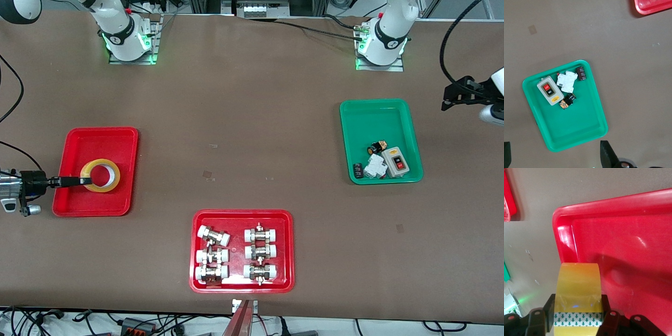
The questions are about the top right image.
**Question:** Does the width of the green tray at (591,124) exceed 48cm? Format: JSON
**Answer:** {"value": false}

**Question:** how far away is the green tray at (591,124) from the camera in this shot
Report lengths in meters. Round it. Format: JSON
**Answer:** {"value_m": 0.63}

